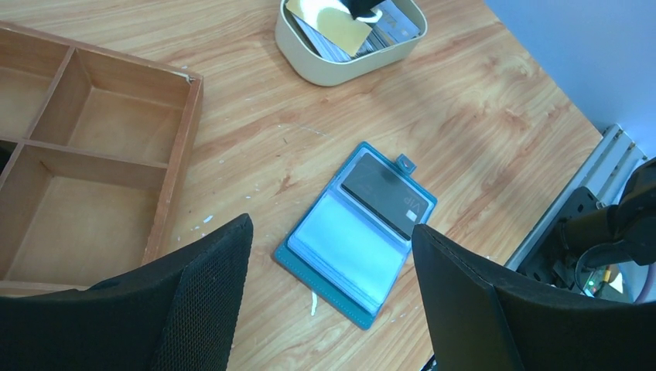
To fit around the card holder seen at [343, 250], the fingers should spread 9.9 cm.
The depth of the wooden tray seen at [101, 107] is 27.3 cm.
